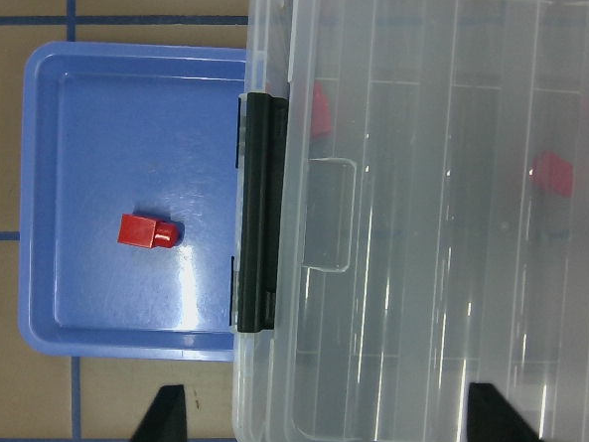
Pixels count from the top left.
Quick one: depth of the spot at pixel 56,288?
Answer:
51.8 cm, roughly.
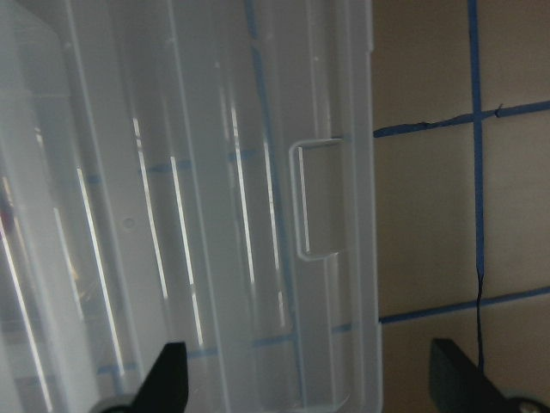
Quick one: depth of the spot at pixel 392,102?
Answer:
44.9 cm, roughly.
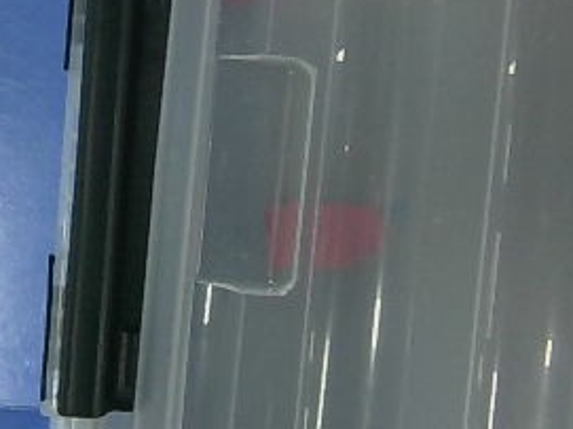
Quick one: depth of the spot at pixel 1,328?
Answer:
51.4 cm, roughly.
